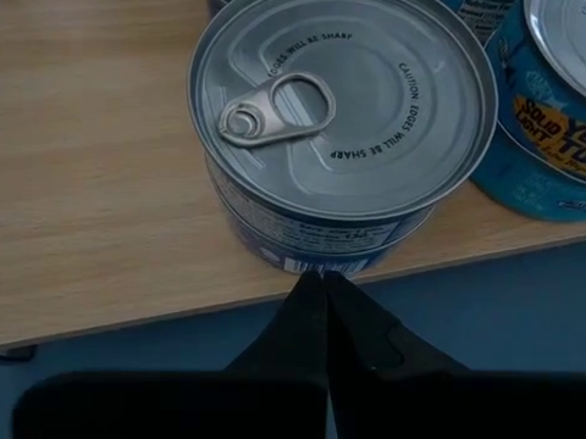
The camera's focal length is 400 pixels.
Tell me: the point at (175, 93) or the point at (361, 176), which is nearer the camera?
the point at (361, 176)
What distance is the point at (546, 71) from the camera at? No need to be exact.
around 5 inches
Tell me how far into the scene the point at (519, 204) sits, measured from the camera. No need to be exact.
around 6 inches
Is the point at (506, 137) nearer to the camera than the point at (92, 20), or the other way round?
the point at (506, 137)
